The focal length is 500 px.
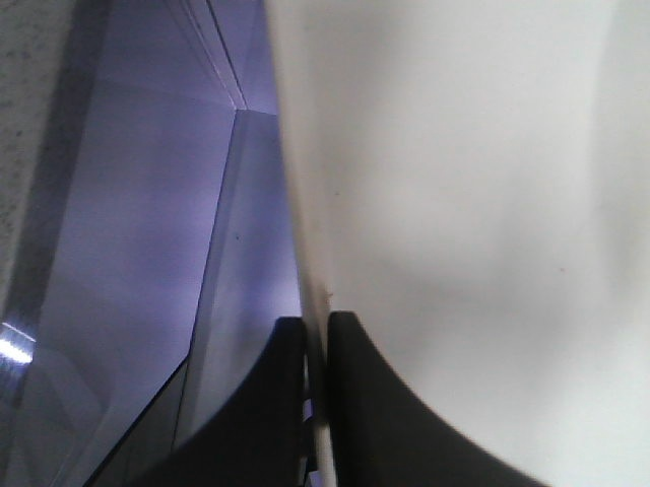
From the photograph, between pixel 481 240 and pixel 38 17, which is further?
pixel 38 17

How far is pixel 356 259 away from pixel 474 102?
67mm

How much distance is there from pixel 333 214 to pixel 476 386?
0.074m

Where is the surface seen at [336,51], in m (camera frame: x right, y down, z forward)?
(0.007, -0.054, 0.161)

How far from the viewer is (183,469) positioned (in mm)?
61

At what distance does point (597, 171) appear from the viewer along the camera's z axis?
17.8cm

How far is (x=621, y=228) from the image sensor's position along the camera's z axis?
18.1 centimetres

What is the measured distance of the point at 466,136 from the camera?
0.169 metres

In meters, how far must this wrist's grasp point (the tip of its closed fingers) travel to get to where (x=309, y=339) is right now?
0.003

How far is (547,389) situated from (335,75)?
12.7 cm

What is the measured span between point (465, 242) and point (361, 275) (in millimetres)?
38

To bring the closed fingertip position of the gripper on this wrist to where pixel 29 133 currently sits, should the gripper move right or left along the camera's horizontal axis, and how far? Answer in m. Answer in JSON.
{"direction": "left", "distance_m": 0.113}

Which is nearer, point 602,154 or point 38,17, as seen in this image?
point 602,154

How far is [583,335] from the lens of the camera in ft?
0.580

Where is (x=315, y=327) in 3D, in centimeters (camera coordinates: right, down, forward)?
(0.0, 2.7, 12.8)

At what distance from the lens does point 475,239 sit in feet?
0.553

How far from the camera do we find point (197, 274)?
1002 millimetres

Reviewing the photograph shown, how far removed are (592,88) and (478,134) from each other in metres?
0.046

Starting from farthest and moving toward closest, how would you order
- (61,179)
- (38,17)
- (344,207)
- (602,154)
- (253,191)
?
1. (253,191)
2. (61,179)
3. (38,17)
4. (602,154)
5. (344,207)

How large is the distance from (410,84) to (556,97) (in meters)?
0.053

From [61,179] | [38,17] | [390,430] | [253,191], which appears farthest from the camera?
[253,191]

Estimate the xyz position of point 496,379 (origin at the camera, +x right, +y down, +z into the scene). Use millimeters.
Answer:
(60, 53, 168)

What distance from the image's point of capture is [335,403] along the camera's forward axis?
97 mm

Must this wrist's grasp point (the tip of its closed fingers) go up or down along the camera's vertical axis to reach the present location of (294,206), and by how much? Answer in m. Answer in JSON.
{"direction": "up", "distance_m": 0.034}

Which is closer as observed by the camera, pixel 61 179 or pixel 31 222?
pixel 31 222

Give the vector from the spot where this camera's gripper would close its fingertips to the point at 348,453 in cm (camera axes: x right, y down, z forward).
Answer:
(0.5, 0.6, -4.1)

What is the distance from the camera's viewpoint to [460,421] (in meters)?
0.156
